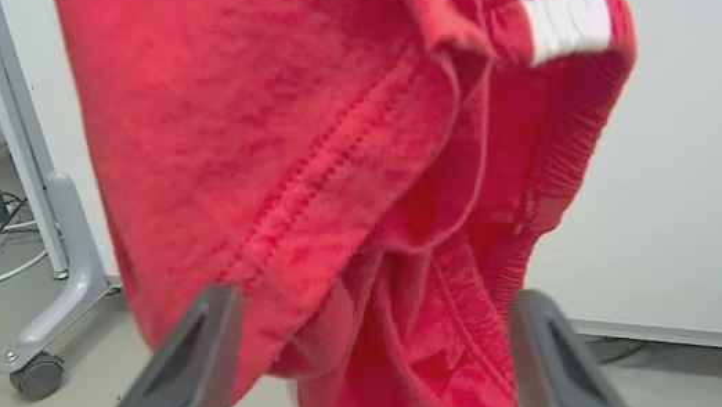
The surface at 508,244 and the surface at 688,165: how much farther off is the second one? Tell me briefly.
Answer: 493mm, approximately.
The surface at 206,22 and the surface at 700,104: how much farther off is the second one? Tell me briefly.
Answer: 523mm, approximately.
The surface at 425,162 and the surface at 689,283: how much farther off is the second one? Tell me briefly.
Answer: 603mm, approximately.
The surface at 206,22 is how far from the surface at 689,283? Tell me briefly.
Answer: Approximately 728mm.
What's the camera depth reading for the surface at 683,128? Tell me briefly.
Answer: Somewhere near 655mm.
